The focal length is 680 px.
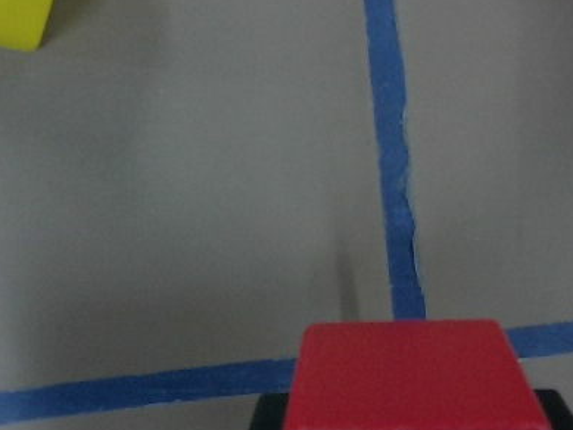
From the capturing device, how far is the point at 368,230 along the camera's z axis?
0.651 feet

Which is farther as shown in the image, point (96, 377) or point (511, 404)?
point (96, 377)

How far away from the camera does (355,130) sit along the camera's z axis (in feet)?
0.639

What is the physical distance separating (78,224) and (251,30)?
0.074 metres

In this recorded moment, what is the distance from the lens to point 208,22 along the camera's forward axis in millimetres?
193

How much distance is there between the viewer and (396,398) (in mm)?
140

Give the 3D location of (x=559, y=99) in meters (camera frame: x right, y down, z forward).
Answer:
(0.079, -0.033, 0.190)

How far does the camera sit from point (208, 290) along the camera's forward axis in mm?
203

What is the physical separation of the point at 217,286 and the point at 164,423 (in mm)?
44

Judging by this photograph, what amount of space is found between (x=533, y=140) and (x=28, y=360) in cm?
16.0

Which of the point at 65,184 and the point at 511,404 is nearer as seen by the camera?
the point at 511,404

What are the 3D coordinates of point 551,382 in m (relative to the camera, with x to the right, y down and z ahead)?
(0.080, 0.051, 0.202)

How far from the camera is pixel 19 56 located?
196mm

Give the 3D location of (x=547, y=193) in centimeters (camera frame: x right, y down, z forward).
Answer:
(7.6, -0.6, 19.4)

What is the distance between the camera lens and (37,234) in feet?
0.668

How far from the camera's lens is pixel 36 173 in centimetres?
20.1

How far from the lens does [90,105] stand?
0.197 m

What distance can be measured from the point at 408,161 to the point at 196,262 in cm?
6.8

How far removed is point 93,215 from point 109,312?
2.9 cm

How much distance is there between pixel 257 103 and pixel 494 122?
0.069 metres

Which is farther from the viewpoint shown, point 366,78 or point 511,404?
point 366,78
